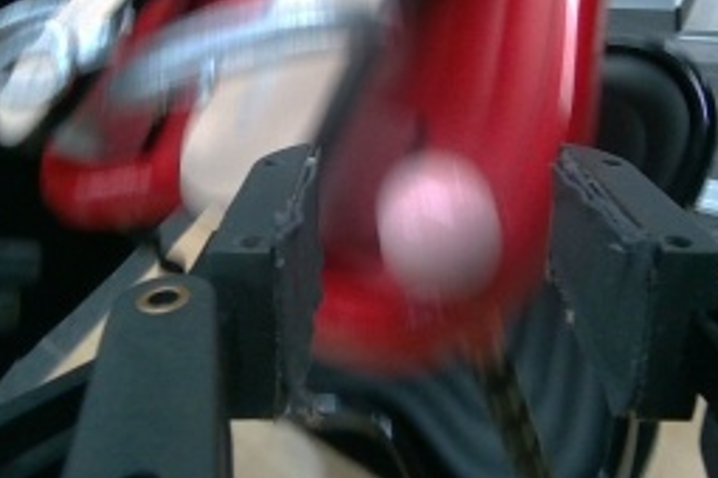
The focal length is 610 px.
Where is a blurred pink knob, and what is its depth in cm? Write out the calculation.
Position in the image: (437, 223)
Edges: (378, 226), (499, 226)
Size in the image = 499 - 378 = 121 px
Real size: about 3.2 cm
Depth = focal length * real size / size in the image = 610 * 3.2 / 121 = 16.1 cm
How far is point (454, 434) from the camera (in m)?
0.36
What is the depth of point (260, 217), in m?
0.08
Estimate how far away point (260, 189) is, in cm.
8.8
